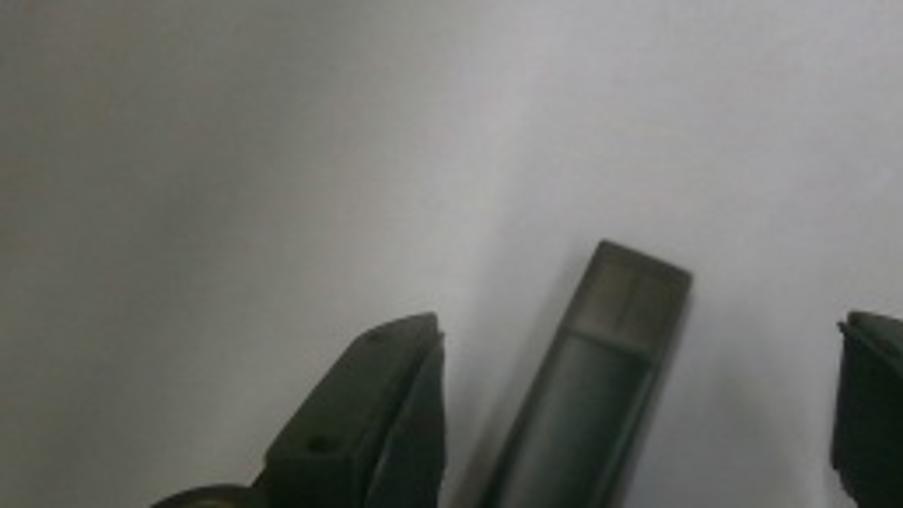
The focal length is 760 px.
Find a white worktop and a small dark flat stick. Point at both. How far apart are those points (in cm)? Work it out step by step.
White worktop: at (880, 113), depth: about 13.4 cm
Small dark flat stick: at (561, 467), depth: about 10.9 cm
Gap in the image plane: about 8.1 cm
Depth gap = 13.4 - 10.9 = 2.5 cm
Total distance = sqrt(gap in the image plane^2 + depth gap^2) = sqrt(8.1^2 + 2.5^2) = 8.5 cm
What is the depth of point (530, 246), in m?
0.126
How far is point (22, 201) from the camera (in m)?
0.126
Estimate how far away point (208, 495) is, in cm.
6.4
